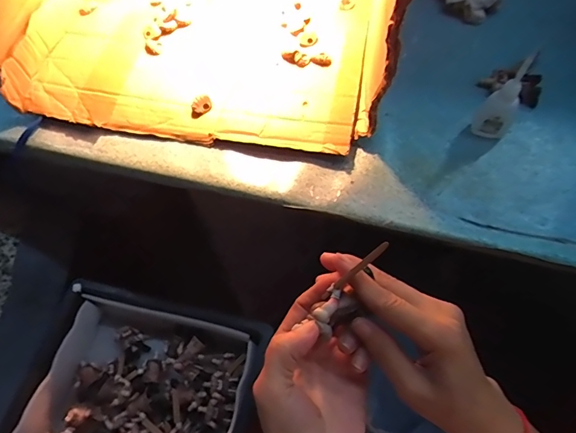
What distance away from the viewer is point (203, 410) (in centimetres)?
55.8

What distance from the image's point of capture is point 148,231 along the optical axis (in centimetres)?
73.3

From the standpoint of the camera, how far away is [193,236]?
757 mm

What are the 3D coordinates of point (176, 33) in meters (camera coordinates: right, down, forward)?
(-0.132, -0.216, 0.481)

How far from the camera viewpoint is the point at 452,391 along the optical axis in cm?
23.0

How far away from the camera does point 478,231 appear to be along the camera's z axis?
0.374m

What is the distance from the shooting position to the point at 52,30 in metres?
0.487

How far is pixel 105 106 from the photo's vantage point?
44.6cm

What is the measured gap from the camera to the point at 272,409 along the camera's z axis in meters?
0.226

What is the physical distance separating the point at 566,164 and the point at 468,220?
12.0 centimetres

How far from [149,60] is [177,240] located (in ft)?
1.187

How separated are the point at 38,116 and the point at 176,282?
386 millimetres

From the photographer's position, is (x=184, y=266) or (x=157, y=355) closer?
(x=157, y=355)

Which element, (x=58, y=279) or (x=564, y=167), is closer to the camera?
(x=564, y=167)

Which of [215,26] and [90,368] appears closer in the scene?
[215,26]

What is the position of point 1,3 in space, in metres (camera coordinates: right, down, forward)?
(-0.286, -0.212, 0.407)

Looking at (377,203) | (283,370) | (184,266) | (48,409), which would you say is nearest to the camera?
(283,370)

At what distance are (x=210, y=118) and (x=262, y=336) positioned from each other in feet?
0.993

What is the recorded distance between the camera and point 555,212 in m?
0.375

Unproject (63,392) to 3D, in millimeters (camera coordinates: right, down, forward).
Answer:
(-317, 248, 574)

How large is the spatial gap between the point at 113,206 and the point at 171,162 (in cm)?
33.8

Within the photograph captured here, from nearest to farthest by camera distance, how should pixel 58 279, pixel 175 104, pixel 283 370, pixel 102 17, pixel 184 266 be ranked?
pixel 283 370
pixel 175 104
pixel 102 17
pixel 58 279
pixel 184 266

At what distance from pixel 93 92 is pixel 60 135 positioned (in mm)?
59
